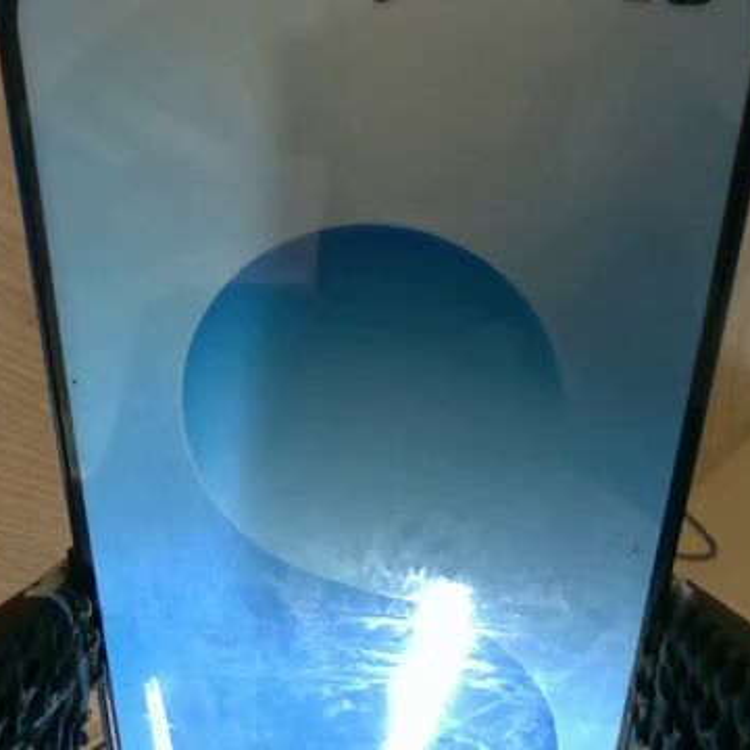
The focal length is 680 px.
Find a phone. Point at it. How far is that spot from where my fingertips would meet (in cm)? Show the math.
Where the fingertips would meet: pixel (372, 615), depth ~ 9.5 cm
Phone: pixel (384, 207), depth ~ 7.2 cm
Ahead = object depth - fingertip depth = 7.2 - 9.5 = -2.3 cm
Right of the fingertips ~ 0.2 cm
Down from the fingertips ~ -5.2 cm
Straight-line distance = sqrt(ahead**2 + right**2 + down**2) = sqrt((-2.3)**2 + 0.2**2 + (-5.2)**2) = 5.7 cm
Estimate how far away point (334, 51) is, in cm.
6.7
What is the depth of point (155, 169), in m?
0.071
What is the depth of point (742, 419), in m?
0.806
